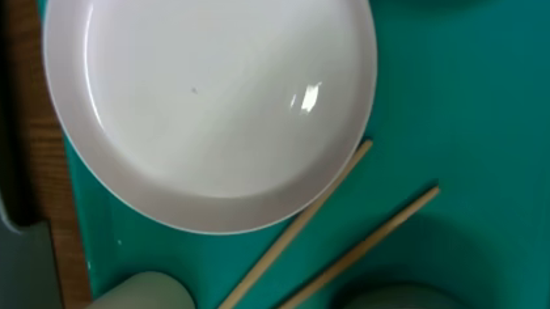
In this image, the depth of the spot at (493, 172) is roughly 228 millimetres.
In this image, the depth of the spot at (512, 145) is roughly 223 millimetres.
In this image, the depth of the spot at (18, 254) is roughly 280 millimetres.
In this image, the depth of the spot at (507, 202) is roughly 229 millimetres.
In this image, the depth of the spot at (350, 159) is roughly 240 millimetres.
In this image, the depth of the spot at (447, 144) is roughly 230 millimetres.
